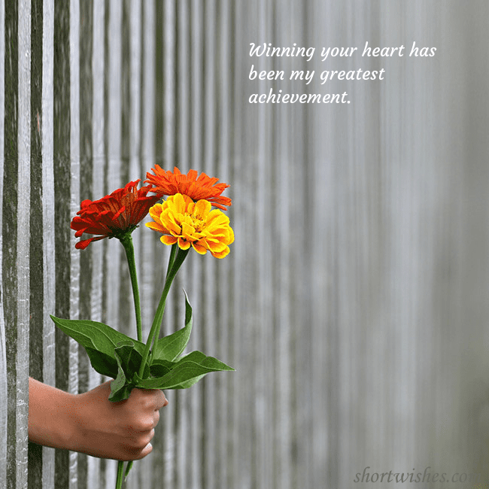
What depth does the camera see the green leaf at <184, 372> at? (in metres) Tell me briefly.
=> The range from the camera to the green leaf at <184, 372> is 0.599 metres.
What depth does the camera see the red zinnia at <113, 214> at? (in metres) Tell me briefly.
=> The range from the camera to the red zinnia at <113, 214> is 0.577 metres.
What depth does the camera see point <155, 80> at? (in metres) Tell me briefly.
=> The range from the camera to point <155, 80> is 0.894 metres.
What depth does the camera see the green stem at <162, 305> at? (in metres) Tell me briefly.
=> The range from the camera to the green stem at <162, 305> is 0.599 metres.
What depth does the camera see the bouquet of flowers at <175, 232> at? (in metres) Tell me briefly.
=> The range from the camera to the bouquet of flowers at <175, 232> is 0.560 metres.
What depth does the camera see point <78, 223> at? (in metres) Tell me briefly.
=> The range from the camera to point <78, 223> is 0.580 metres.
